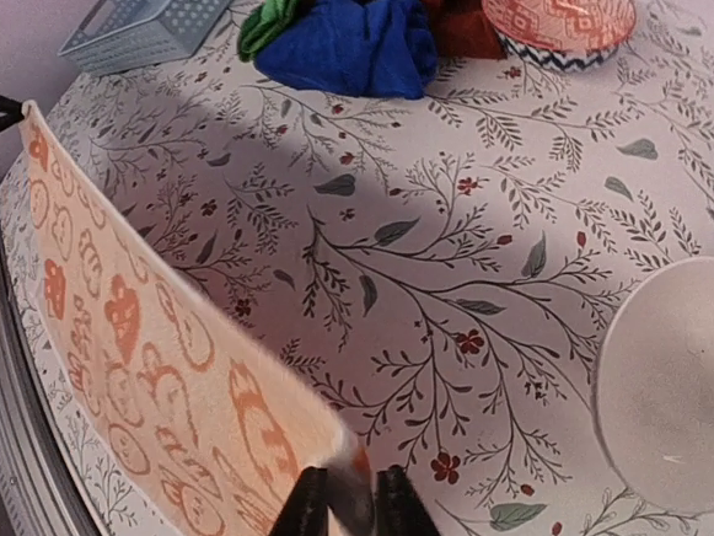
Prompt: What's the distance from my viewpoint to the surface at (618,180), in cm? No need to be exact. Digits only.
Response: 24

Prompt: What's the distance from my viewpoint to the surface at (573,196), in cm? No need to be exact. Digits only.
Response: 25

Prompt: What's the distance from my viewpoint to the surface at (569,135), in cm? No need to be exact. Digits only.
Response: 26

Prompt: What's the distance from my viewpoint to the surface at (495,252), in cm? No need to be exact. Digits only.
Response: 25

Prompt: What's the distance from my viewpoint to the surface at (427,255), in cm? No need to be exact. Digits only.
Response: 27

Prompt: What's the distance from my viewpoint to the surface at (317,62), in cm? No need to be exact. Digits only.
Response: 29

